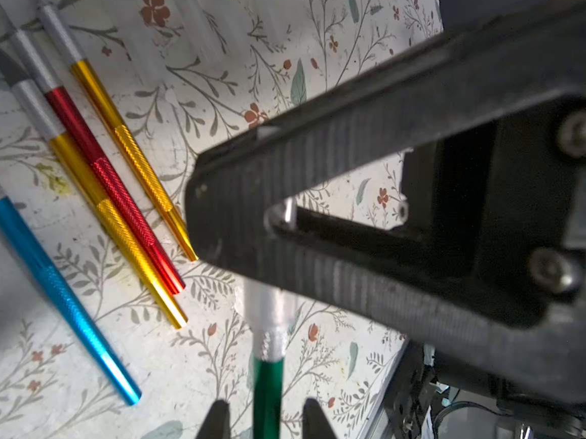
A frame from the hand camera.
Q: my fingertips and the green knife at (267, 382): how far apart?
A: 21 mm
